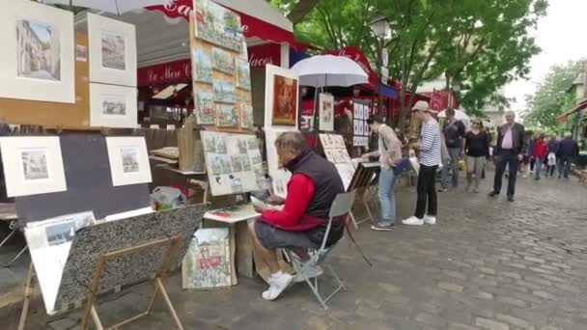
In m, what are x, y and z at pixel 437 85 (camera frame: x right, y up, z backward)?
(11.88, 6.55, -34.66)

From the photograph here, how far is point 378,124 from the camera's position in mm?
5508

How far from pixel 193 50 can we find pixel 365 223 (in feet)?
11.5

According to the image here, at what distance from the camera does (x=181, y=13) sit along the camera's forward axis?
4.61 metres

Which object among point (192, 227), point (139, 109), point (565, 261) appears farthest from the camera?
point (139, 109)

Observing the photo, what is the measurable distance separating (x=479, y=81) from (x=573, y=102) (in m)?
29.5

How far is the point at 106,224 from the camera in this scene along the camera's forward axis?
1968 millimetres

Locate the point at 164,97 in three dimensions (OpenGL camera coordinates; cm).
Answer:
(-299, 156, -977)

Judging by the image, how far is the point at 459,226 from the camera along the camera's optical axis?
5930mm

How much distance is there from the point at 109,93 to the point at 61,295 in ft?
4.92

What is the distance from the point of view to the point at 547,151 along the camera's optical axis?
53.2 feet

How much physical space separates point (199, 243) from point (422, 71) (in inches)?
427

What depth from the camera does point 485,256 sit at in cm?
455

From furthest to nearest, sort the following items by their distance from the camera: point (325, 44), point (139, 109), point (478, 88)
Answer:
point (478, 88), point (325, 44), point (139, 109)

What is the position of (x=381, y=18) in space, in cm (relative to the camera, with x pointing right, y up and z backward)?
(186, 307, -884)

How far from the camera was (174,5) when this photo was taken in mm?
4570

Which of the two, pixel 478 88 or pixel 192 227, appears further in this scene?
pixel 478 88

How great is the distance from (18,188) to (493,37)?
13301 mm

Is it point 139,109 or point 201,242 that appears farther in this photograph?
point 139,109

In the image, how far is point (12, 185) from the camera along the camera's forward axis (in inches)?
89.0

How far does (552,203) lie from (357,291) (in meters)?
7.13

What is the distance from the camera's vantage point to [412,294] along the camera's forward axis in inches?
134

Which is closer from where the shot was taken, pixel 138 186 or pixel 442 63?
pixel 138 186
